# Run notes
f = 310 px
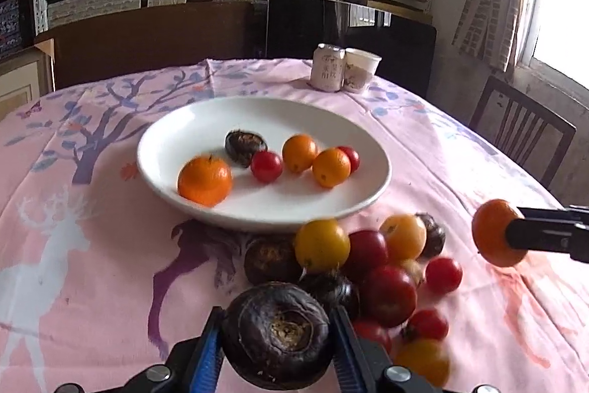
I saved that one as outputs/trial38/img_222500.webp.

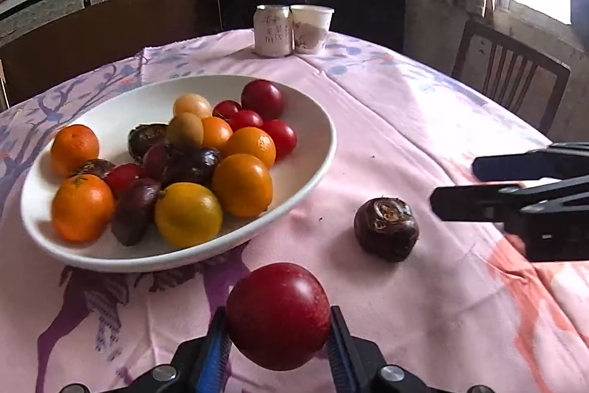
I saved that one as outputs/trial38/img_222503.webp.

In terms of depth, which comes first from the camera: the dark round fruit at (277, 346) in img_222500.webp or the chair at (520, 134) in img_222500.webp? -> the dark round fruit
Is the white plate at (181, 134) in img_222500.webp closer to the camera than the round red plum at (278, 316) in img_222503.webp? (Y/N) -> N
